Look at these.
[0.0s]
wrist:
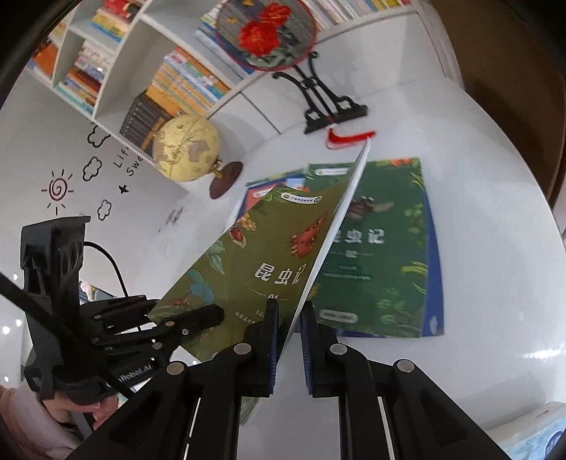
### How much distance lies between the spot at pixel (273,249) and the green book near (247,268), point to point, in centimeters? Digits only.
2.8

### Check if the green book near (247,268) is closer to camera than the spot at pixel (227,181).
Yes.

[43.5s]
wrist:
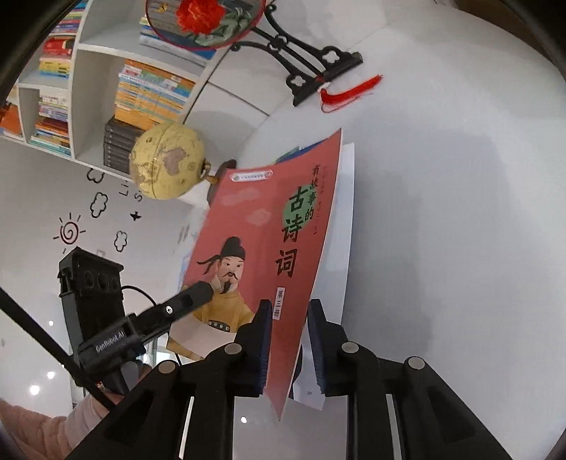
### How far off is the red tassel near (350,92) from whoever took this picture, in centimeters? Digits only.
22.1

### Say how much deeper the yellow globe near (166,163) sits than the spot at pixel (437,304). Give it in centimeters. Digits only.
26.2

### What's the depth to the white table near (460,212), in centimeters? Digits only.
10.6

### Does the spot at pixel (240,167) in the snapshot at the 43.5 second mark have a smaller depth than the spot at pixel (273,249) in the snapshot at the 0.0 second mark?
No.

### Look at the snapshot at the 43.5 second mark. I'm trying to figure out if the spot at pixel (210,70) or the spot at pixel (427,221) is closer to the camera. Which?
spot at pixel (427,221)

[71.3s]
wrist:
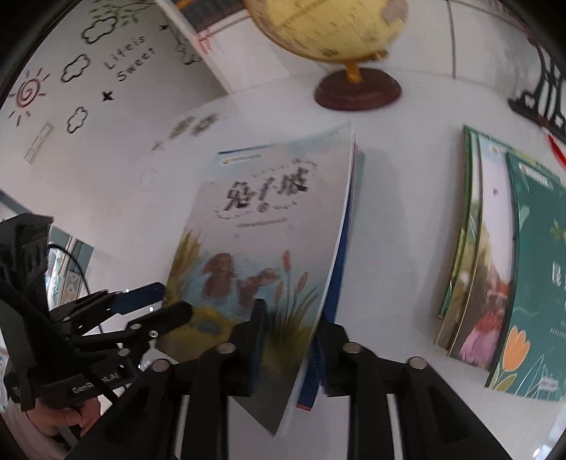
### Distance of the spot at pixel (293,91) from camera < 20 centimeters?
No.

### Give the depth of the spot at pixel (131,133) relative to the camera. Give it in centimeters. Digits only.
70.8

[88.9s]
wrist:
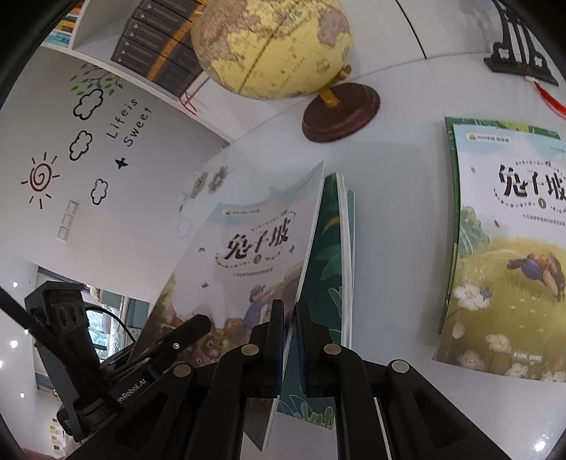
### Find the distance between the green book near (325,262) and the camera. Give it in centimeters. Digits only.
17.7

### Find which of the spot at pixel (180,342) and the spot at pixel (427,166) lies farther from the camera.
spot at pixel (427,166)

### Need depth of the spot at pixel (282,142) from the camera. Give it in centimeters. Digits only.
36.1

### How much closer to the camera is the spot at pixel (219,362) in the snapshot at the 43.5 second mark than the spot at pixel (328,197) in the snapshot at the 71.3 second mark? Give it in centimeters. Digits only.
7.5

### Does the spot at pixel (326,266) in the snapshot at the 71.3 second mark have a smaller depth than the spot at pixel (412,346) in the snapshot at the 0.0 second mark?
Yes.

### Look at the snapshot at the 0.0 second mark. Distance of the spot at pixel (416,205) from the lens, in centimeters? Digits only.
20.3

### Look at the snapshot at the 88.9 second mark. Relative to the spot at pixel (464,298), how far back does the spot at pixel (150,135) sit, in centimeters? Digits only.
115.3

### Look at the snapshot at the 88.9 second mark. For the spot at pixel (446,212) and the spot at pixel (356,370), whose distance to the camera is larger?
spot at pixel (446,212)

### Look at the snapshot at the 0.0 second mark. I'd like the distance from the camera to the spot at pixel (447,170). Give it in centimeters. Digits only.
20.7

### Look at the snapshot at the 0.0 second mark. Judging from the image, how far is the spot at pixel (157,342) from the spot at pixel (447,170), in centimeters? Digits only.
34.2

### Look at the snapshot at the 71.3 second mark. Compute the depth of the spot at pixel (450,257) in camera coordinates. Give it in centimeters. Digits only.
14.0

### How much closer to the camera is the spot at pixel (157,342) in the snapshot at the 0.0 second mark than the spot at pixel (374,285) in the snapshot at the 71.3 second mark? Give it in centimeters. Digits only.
4.4

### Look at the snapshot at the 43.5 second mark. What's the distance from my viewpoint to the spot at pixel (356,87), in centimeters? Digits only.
21.3

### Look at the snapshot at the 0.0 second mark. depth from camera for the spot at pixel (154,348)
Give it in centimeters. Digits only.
10.6

